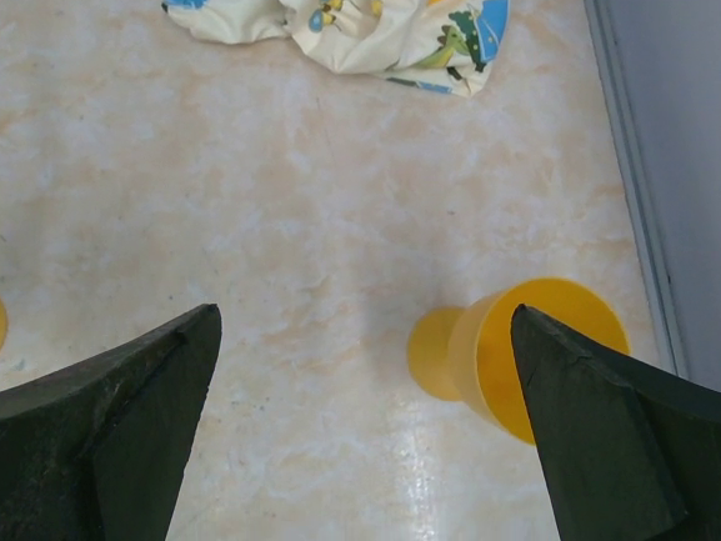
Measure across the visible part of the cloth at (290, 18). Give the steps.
True span ≈ 28.1 cm
Edge pixels: (173, 18), (506, 18)
Apparent span = 506 − 173 = 333 px
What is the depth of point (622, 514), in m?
0.084
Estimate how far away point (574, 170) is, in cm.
44.9
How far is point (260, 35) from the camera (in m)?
0.417
